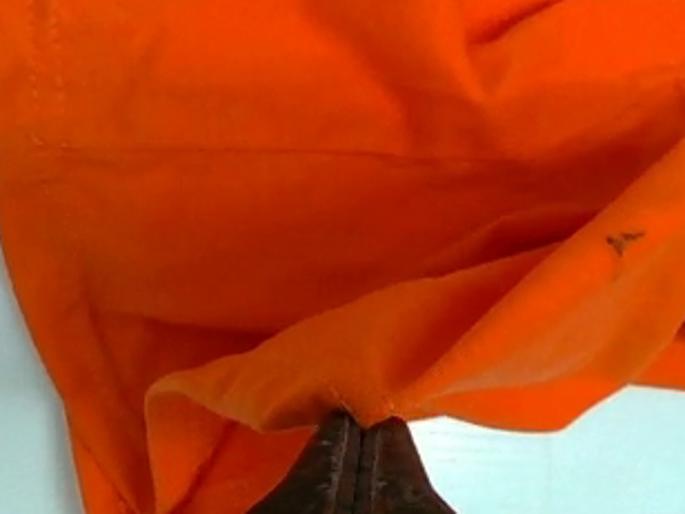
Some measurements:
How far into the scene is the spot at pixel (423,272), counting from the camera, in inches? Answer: Around 11.0 in.
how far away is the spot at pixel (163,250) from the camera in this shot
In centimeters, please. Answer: Depth: 25.1 cm.
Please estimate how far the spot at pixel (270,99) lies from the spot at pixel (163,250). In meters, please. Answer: roughly 0.054 m
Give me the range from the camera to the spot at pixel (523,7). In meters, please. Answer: 0.286 m, roughly.
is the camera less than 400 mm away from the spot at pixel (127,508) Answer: Yep.
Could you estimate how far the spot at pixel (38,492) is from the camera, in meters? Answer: The camera is 0.248 m from the spot at pixel (38,492).
